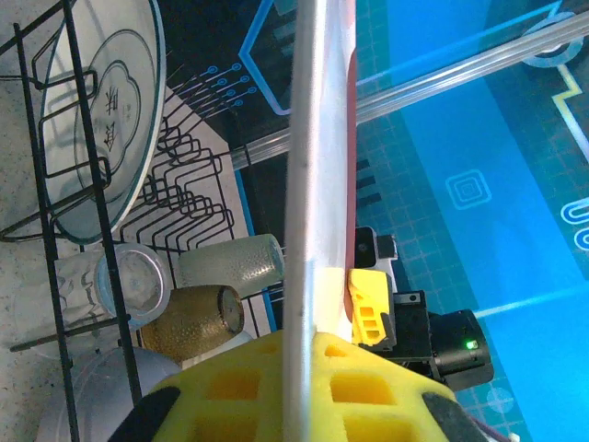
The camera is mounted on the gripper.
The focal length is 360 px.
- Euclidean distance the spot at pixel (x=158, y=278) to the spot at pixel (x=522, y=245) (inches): 28
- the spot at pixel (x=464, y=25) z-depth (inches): 27
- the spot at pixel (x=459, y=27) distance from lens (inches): 27
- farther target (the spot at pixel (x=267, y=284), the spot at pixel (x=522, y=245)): spot at pixel (x=522, y=245)
